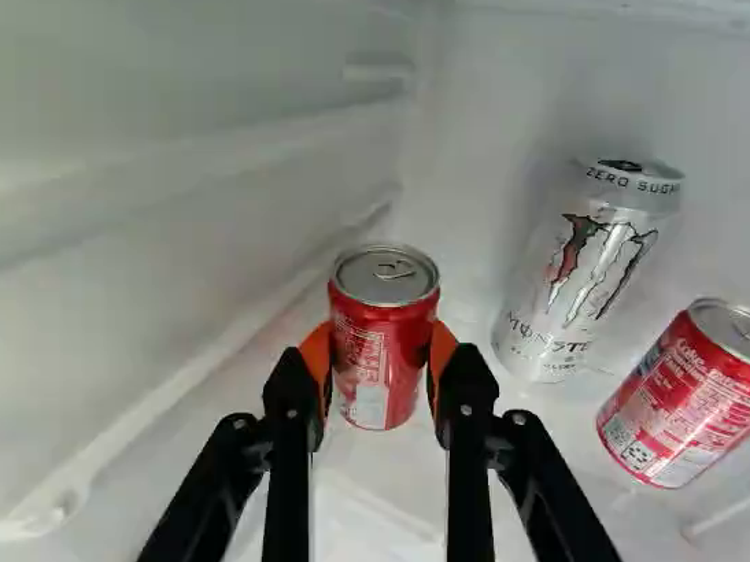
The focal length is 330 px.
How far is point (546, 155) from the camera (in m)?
0.23
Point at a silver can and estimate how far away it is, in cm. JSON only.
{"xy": [597, 232], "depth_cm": 17.4}
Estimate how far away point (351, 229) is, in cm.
22.2
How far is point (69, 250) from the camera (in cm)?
8.1
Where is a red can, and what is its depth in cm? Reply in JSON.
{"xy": [381, 381], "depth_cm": 13.8}
